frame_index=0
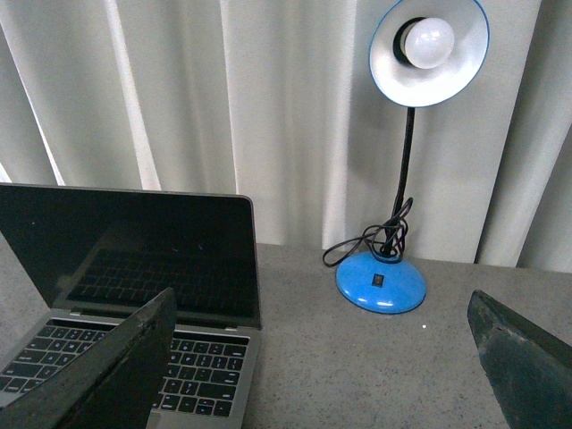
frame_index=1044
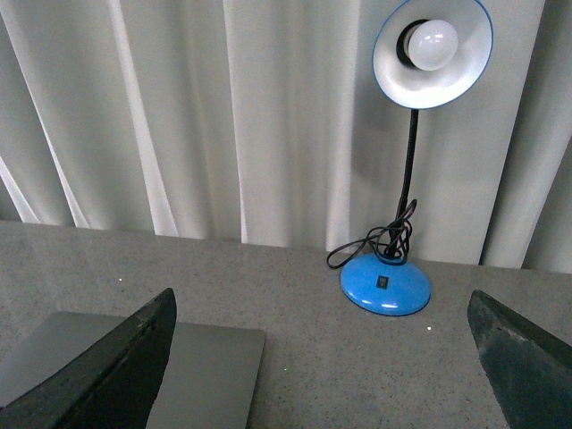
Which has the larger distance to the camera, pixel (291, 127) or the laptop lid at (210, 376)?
Pixel (291, 127)
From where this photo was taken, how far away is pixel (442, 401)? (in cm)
Approx. 39.7 cm
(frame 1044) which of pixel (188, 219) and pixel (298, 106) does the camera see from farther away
Pixel (188, 219)
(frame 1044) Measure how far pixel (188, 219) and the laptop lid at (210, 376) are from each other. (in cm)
Approx. 33.3 cm
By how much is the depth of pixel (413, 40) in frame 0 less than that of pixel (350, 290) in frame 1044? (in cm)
17.7 cm
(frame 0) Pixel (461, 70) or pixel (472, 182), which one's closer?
Pixel (461, 70)
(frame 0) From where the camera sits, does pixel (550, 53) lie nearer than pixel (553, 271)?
Yes
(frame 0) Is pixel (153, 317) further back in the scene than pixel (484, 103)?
No
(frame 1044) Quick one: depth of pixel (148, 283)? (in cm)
Approx. 57.3 cm
